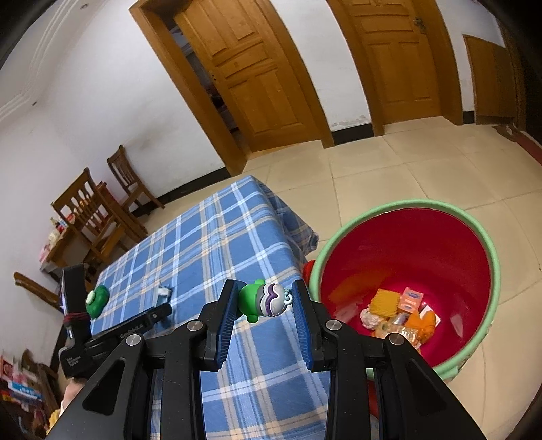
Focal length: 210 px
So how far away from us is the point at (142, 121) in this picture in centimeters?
153.1
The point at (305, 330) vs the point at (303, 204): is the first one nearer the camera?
yes
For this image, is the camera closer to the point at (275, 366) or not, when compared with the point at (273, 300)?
no
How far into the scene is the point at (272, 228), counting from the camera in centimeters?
29.7
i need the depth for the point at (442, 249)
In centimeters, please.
24.1
